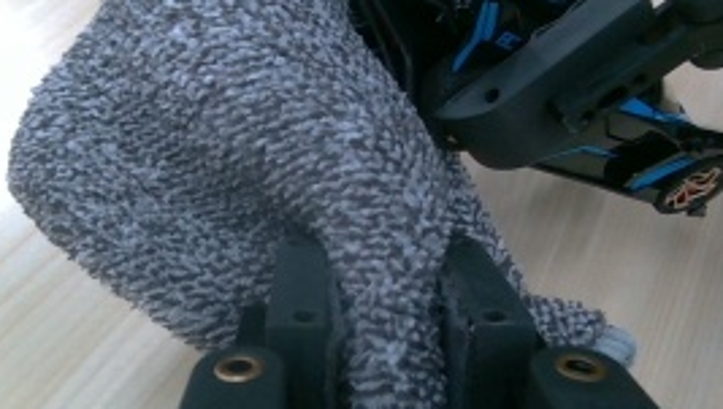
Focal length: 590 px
<question>Is it the case that the grey terry cloth near (234, 144) is closer to the camera than the surface at (12, 315)?</question>
<answer>yes</answer>
<question>Is it the case that the surface at (74, 234) is closer to the camera than the surface at (1, 304)?</question>
<answer>yes</answer>
<question>Is it the case that the surface at (578, 358) is closer to the camera than the surface at (185, 377)?</question>
<answer>yes</answer>
<question>Estimate how far from the lens the surface at (234, 215) is. Measure in millimeters.</question>
<answer>93 millimetres</answer>
<question>How far into the scene is the surface at (410, 261), counting from the camera? Measure in millimeters.</question>
<answer>83 millimetres</answer>
<question>How far are the surface at (234, 215) and the grey terry cloth near (234, 144) from each other? Measure in millimeters.</question>
<answer>12 millimetres</answer>
